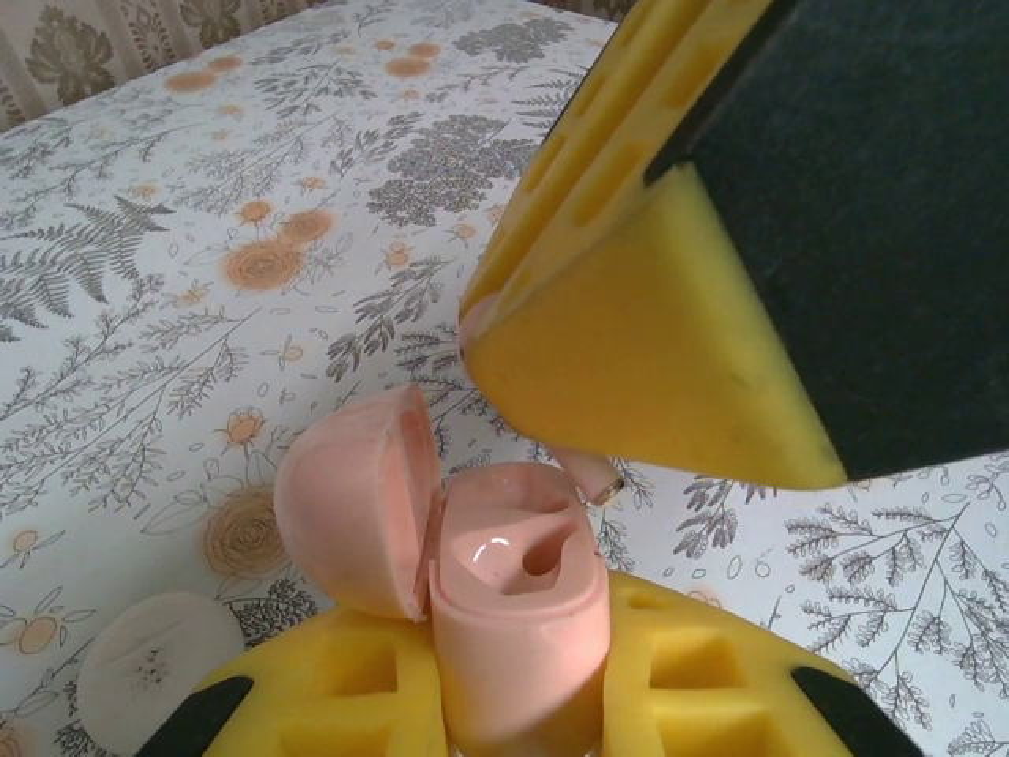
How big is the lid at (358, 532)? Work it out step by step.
True size ≈ 2.6 cm
Opposite edges: (358, 401), (358, 611)
Size in the image = 611 − 401 = 210 px
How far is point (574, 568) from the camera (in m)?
0.068
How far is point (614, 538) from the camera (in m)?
0.250
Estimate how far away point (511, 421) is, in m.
0.078
